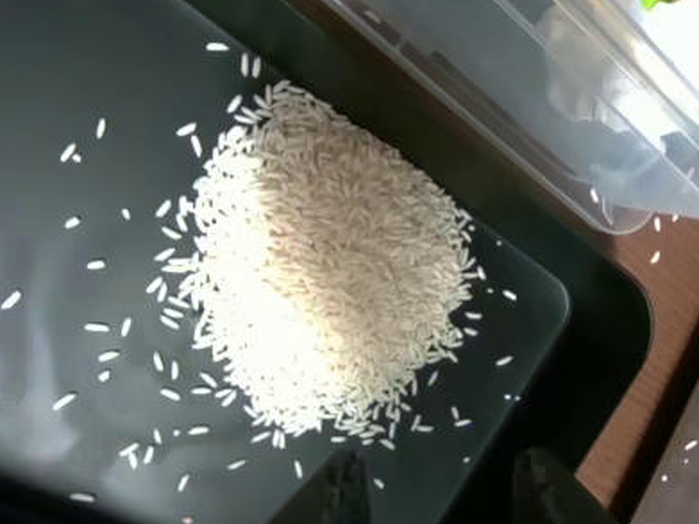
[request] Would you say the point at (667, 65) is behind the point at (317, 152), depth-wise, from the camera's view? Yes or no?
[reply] no
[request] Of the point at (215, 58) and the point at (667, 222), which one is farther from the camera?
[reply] the point at (667, 222)
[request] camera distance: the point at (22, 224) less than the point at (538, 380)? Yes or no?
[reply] yes
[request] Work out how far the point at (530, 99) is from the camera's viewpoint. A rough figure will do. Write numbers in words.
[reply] twenty centimetres
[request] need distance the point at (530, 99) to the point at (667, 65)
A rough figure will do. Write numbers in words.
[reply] nine centimetres
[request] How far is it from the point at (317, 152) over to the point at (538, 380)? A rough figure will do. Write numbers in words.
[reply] thirteen centimetres
